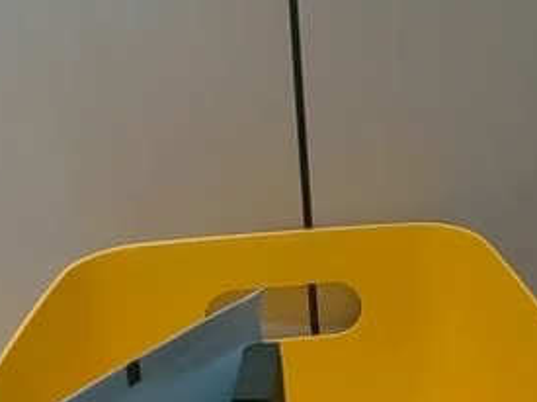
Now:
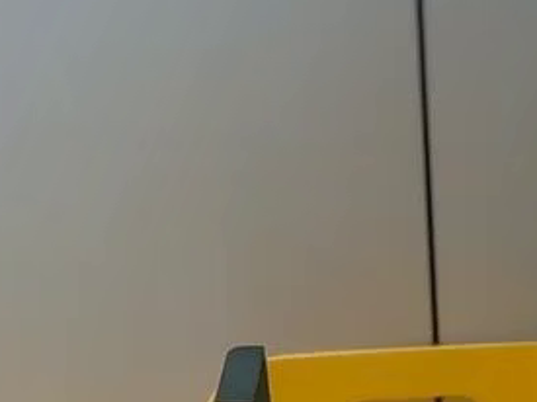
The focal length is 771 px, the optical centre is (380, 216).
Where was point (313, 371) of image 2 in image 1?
[171, 260]
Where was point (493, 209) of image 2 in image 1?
[371, 76]
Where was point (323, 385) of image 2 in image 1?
[183, 275]
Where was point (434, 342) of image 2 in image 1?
[306, 223]
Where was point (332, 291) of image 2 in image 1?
[191, 169]
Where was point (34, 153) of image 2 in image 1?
out of view
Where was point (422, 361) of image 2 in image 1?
[294, 247]
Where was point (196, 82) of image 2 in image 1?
out of view
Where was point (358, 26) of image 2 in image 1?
out of view
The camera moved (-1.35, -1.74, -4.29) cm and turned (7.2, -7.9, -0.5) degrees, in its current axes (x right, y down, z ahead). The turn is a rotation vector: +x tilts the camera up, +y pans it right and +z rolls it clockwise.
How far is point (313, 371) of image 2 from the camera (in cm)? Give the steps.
In image 1: (171, 260)
Lens distortion: small
Without the rotation = (171, 260) rotated by (-7.2, 7.9, 0.5) degrees = (279, 355)
Shift in x = 279 - 313 = -34 px
Pixels from centre = 279 - 380 = -101 px
Depth = (focal length * move right - pixels from centre * move ahead) / shift = (771 * (-1.35) - (-101) * (-4.29)) / (-34) = (-1040.85 - 433.29) / (-34) = -1474.14 / (-34) = 43.4 cm
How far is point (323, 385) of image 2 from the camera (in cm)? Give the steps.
In image 1: (183, 275)
Lens distortion: small
Without the rotation = (183, 275) rotated by (-7.2, 7.9, 0.5) degrees = (290, 370)
Shift in x = 290 - 323 = -33 px
Pixels from centre = 290 - 380 = -90 px
Depth = (focal length * move right - pixels from centre * move ahead) / shift = (771 * (-1.35) - (-90) * (-4.29)) / (-33) = (-1040.85 - 386.1) / (-33) = -1426.95 / (-33) = 43.2 cm
